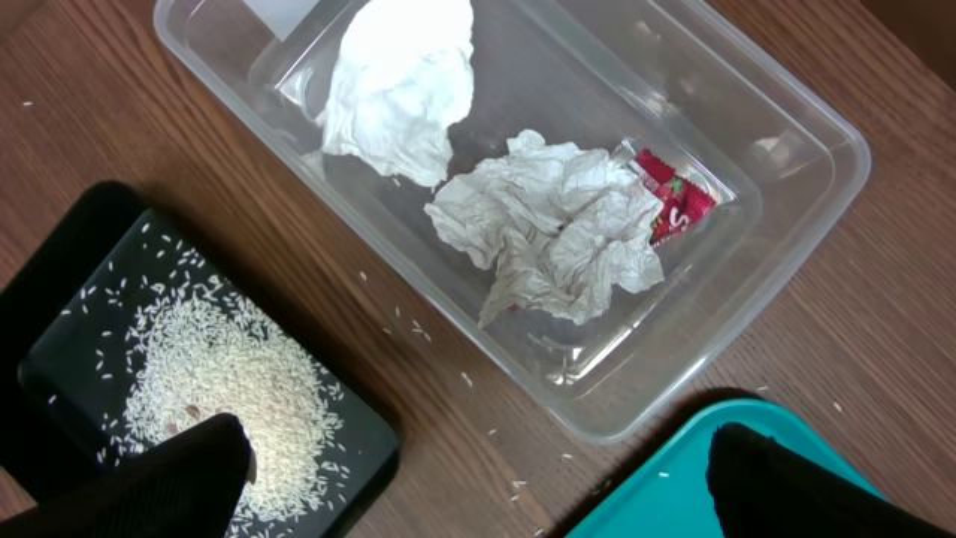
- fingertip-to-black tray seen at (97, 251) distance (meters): 0.369
